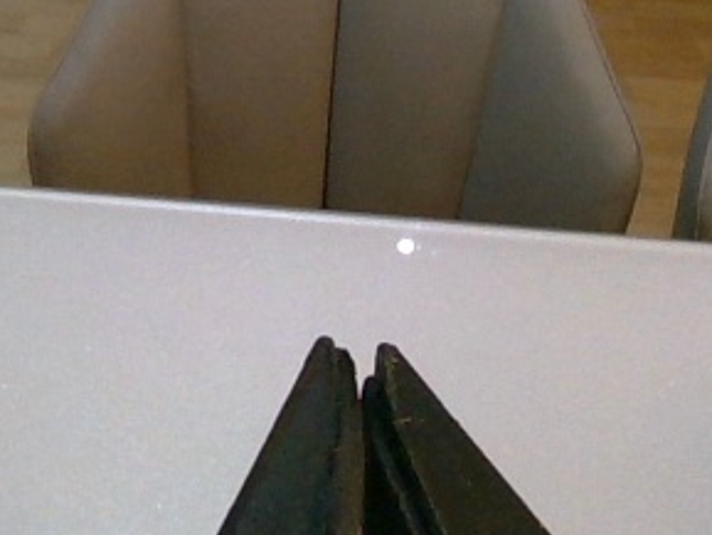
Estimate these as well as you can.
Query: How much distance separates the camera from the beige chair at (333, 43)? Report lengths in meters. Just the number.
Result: 0.795
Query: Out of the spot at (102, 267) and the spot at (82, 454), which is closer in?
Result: spot at (82, 454)
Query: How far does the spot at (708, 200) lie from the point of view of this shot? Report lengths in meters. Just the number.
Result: 0.746
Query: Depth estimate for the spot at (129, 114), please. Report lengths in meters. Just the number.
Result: 0.741
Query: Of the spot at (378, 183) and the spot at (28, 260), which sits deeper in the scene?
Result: spot at (378, 183)
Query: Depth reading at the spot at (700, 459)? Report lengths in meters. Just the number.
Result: 0.554
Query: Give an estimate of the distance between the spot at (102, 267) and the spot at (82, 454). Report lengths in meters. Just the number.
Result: 0.169
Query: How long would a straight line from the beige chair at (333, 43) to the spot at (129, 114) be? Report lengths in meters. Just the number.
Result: 0.178
